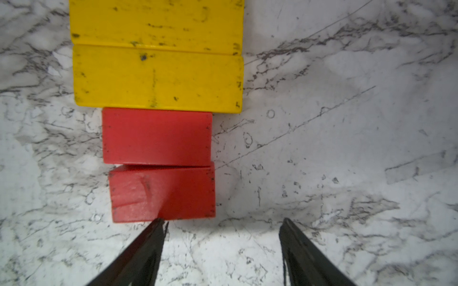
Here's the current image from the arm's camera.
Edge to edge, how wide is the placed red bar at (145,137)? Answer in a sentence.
A grasp on the placed red bar at (145,137) requires a jaw opening of about 2.9cm.
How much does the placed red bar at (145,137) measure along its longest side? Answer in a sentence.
Judging from the image, the placed red bar at (145,137) is about 6.0cm long.
